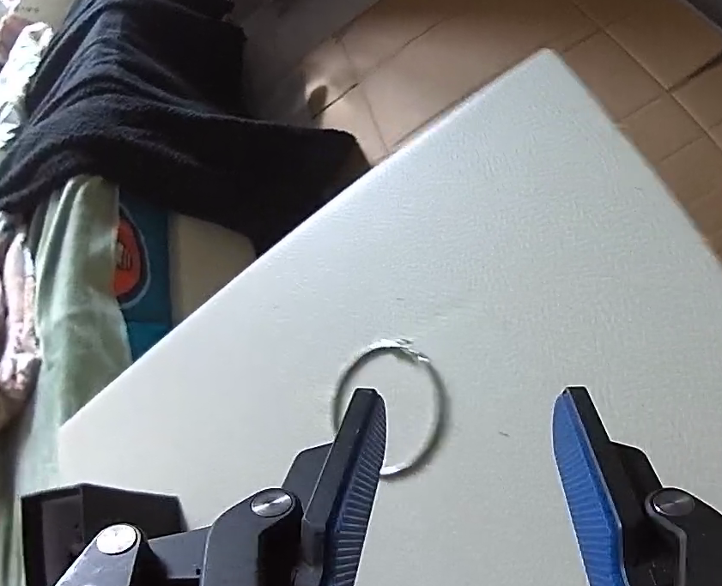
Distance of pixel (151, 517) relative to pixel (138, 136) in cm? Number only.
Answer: 55.0
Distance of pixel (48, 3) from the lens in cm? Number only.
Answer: 121.3
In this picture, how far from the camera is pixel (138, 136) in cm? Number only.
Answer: 64.5
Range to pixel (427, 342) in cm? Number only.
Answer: 19.3
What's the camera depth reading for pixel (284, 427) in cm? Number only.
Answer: 22.4
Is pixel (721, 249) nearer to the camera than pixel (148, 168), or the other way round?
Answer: pixel (721, 249)
